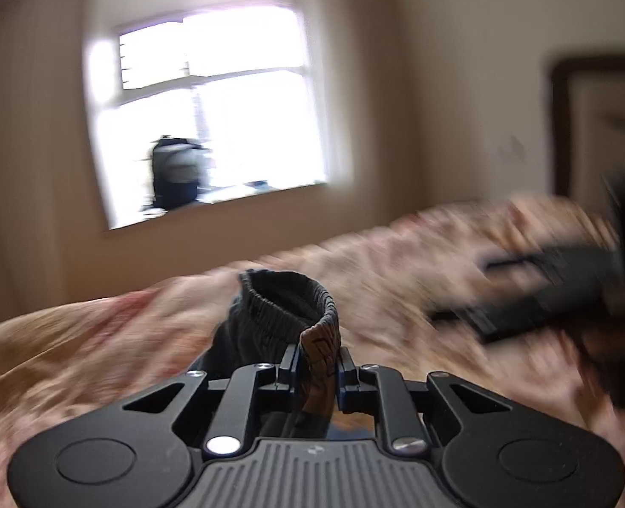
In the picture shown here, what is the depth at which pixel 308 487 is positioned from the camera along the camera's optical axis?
0.04 metres

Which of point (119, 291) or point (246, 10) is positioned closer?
point (119, 291)

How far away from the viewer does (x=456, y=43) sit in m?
1.15

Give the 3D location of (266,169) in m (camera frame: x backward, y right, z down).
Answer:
(-2.319, -0.344, -0.641)

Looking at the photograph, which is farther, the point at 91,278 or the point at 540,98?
the point at 91,278

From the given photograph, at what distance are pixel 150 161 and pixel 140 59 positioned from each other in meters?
1.09

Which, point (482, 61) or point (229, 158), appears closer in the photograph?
point (482, 61)

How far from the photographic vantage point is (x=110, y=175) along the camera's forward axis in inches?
58.35

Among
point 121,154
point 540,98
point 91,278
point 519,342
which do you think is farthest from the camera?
point 121,154

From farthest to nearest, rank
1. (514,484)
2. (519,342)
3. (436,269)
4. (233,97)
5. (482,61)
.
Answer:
(233,97) → (482,61) → (436,269) → (519,342) → (514,484)

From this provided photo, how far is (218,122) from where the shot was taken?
214.5 cm

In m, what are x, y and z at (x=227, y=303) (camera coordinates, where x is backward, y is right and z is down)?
(-0.472, -0.132, 0.075)

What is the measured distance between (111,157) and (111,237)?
541 mm

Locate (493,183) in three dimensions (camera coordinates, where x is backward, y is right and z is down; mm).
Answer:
(-1268, 833, -340)

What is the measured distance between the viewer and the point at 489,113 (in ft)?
3.77

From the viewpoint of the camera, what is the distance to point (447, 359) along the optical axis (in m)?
0.31

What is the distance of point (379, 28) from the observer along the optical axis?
1.43 m

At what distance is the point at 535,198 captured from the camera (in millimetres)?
685

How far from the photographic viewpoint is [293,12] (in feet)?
6.54

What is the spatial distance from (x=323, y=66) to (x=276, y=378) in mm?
1784

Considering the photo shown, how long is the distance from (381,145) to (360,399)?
169.4cm

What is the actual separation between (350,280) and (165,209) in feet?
4.91

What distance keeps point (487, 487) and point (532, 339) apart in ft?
1.12
